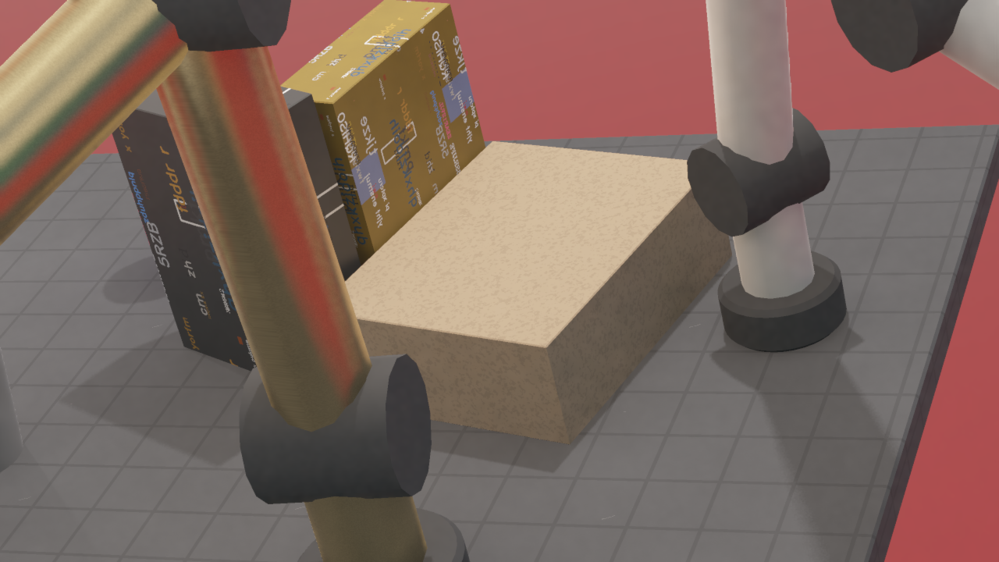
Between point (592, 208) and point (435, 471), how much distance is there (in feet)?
0.76

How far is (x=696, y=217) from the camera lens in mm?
1695

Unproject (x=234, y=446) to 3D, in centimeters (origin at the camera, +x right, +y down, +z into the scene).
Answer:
(-18.7, 11.7, 167.2)

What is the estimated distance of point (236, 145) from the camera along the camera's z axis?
4.150ft

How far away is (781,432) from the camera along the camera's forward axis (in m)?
1.55

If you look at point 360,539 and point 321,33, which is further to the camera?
point 321,33

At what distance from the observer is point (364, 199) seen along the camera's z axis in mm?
1687

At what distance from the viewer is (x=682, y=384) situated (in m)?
1.62

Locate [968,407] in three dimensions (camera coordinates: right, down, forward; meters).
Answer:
(0.578, 0.156, 2.923)

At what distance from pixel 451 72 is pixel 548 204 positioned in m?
0.13

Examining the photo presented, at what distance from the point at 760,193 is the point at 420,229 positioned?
278 mm

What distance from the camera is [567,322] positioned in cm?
156.5

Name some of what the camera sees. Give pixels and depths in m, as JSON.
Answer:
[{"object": "box", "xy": [538, 283], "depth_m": 1.615}]

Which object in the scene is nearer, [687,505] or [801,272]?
[687,505]

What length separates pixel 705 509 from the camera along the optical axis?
1493 mm

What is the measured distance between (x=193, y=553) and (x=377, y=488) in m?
0.24

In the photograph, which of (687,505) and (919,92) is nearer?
(687,505)

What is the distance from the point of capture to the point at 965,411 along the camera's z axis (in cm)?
291.8
